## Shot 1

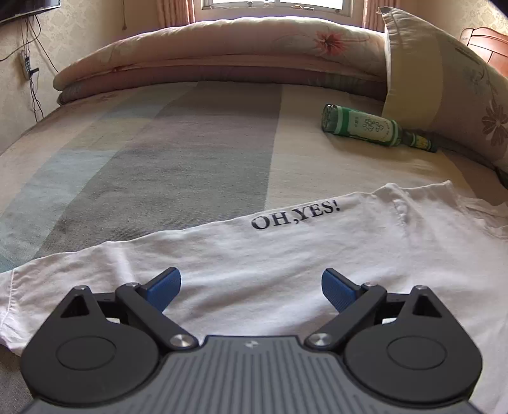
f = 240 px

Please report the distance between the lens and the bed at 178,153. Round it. The distance between the lens and the bed at 178,153 is 31cm.
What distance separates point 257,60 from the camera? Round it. Looking through the camera, point 257,60 is about 55cm away.
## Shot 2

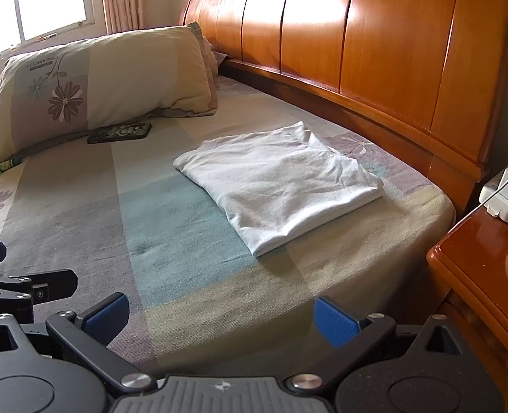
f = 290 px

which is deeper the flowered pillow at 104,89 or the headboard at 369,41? Between the headboard at 369,41 and the flowered pillow at 104,89, the one that lies farther from the camera is the flowered pillow.
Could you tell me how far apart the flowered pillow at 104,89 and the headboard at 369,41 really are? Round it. The actual distance between the flowered pillow at 104,89 and the headboard at 369,41 is close to 64cm.
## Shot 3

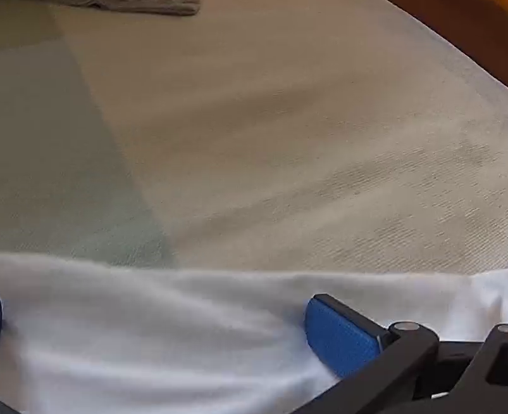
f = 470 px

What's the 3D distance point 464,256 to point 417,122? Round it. Between point 464,256 and point 417,122, the distance is 10cm.
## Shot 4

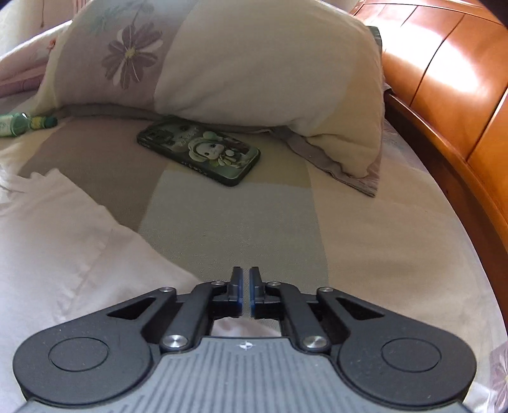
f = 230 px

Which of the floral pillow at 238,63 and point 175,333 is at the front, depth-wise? Between the floral pillow at 238,63 and point 175,333, the one that comes first in depth is point 175,333.
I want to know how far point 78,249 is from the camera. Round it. Point 78,249 appears at a camera distance of 17cm.
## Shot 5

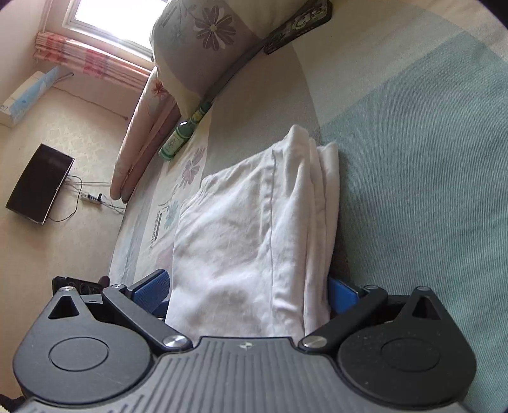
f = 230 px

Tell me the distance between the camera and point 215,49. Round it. From where the picture was taken, point 215,49 is about 43cm away.
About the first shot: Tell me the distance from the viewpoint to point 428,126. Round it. Point 428,126 lies at roughly 35cm from the camera.
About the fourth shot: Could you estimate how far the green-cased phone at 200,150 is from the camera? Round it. Along the camera's viewing axis, the green-cased phone at 200,150 is 28cm out.
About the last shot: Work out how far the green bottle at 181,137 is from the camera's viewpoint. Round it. The range from the camera to the green bottle at 181,137 is 62cm.
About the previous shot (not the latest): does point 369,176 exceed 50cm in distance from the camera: nope
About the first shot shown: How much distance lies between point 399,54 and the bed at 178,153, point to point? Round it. From point 399,54 to the bed at 178,153 it is 48cm.
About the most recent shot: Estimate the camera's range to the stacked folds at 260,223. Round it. The stacked folds at 260,223 appear at a camera distance of 19cm.
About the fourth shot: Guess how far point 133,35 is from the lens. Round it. Judging by eye, point 133,35 is 24cm from the camera.
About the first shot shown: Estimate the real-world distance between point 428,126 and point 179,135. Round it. From point 428,126 to point 179,135 it is 47cm.
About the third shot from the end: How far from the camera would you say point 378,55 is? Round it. The depth of point 378,55 is 32cm.
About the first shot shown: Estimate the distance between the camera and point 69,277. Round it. Looking through the camera, point 69,277 is about 17cm away.
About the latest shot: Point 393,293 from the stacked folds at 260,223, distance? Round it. Between point 393,293 and the stacked folds at 260,223, the distance is 12cm.
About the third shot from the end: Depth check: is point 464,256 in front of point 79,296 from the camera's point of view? nope
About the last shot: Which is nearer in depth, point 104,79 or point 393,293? Looking at point 104,79 and point 393,293, the camera sits closer to point 393,293.
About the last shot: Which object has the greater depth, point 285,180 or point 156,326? Between point 285,180 and point 156,326, the one lying at greater depth is point 285,180.
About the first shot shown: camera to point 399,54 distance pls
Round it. Relative to the camera, point 399,54 sits at a depth of 34cm.
